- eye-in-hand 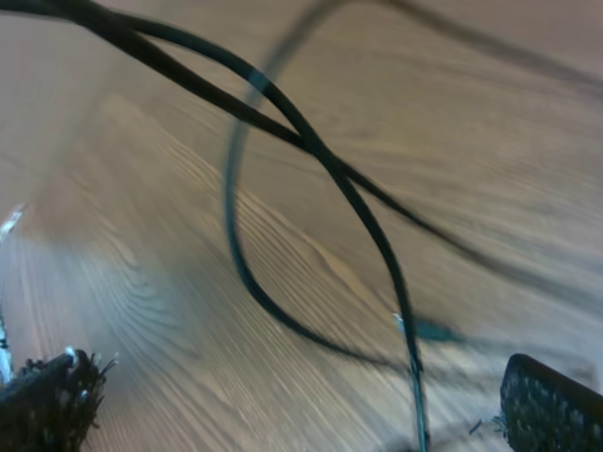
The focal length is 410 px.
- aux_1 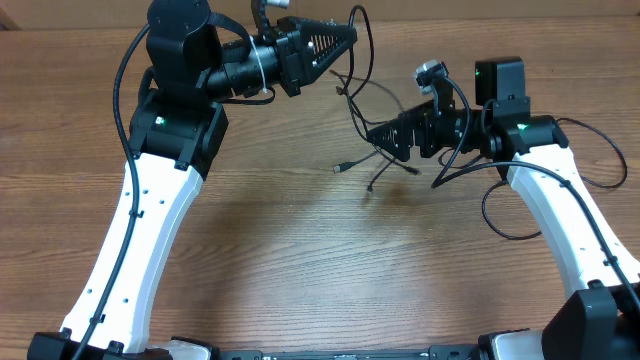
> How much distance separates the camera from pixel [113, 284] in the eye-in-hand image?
Around 0.547 metres
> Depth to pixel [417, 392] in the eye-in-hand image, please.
Around 0.286 metres
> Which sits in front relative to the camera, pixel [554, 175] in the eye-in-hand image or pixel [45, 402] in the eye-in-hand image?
Pixel [45, 402] in the eye-in-hand image
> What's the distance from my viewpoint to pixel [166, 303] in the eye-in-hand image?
Around 0.473 metres
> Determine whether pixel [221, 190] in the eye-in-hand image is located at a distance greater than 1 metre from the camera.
No
